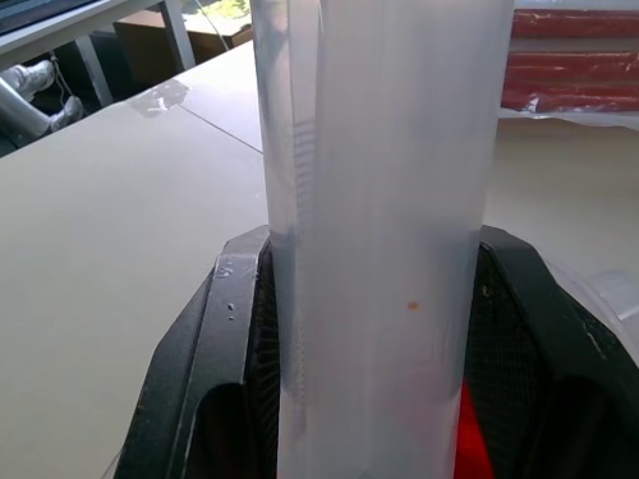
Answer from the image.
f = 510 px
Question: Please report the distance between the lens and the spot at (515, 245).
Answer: about 7.6 cm

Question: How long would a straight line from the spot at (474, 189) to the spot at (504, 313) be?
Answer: about 1.7 cm

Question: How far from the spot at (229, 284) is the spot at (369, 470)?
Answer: about 4.1 cm

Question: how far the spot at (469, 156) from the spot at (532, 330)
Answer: about 2.4 cm

